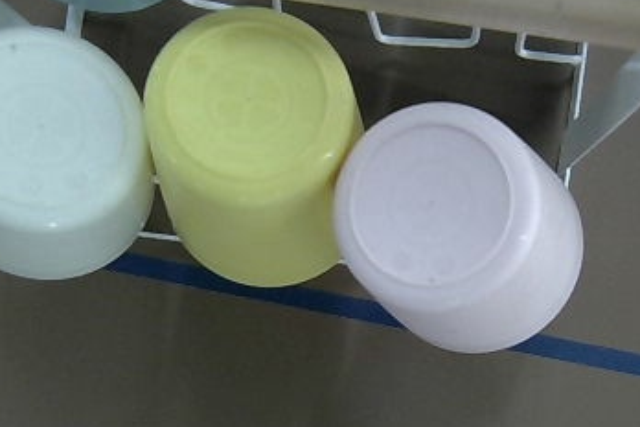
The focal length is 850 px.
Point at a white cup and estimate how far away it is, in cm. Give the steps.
Pixel: (458, 227)
Opposite edges: (381, 304), (535, 151)
Apparent span = sqrt((535 - 381)^2 + (304 - 151)^2) = 217 px
True span: about 5.8 cm
Depth = focal length * true span / apparent span = 850 * 5.8 / 217 = 22.7 cm
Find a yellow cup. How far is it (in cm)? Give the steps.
Pixel: (254, 120)
Opposite edges: (159, 172), (360, 121)
Apparent span = sqrt((360 - 159)^2 + (172 - 121)^2) = 207 px
True span: about 5.7 cm
Depth = focal length * true span / apparent span = 850 * 5.7 / 207 = 23.4 cm
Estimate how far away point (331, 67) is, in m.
0.231
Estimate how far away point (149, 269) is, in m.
0.388
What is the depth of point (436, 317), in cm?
23.3
